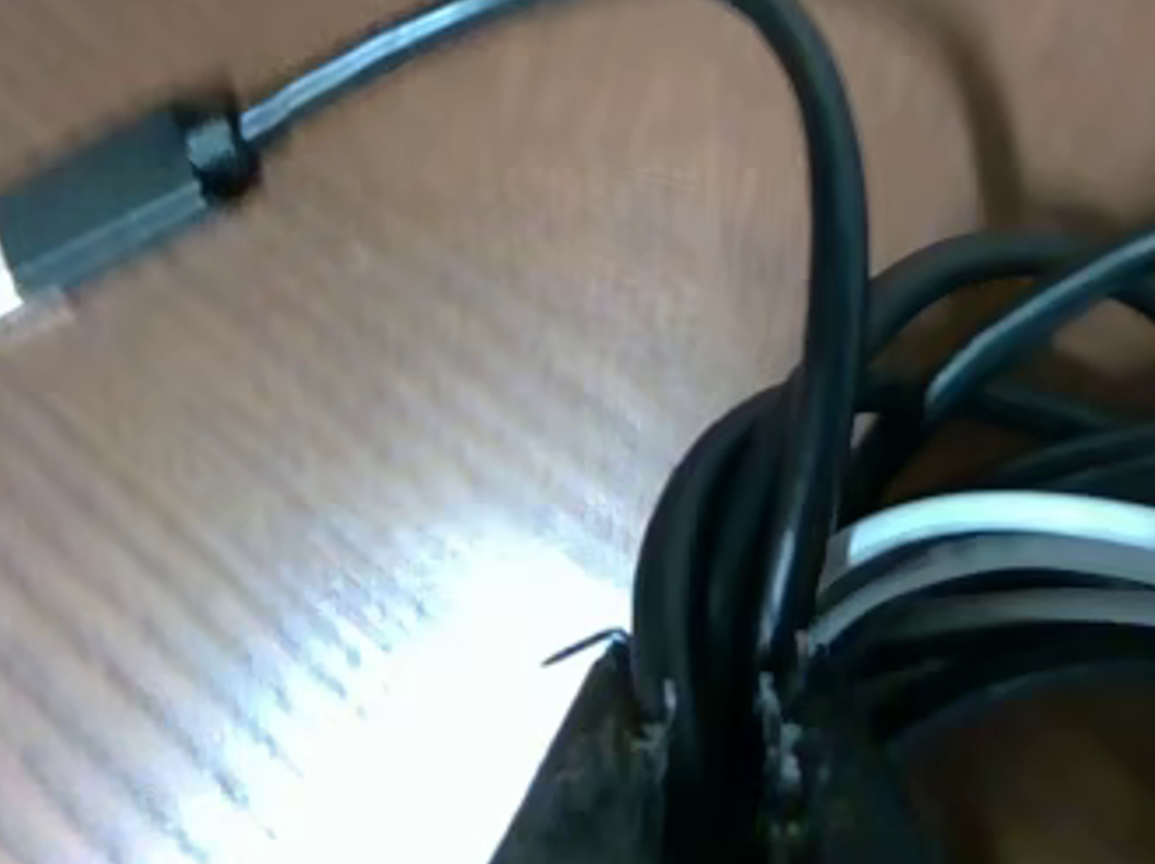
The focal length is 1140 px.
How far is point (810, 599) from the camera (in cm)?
9.2
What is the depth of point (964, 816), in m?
0.119
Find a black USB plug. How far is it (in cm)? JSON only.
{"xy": [22, 243], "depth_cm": 13.7}
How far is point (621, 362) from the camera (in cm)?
12.8
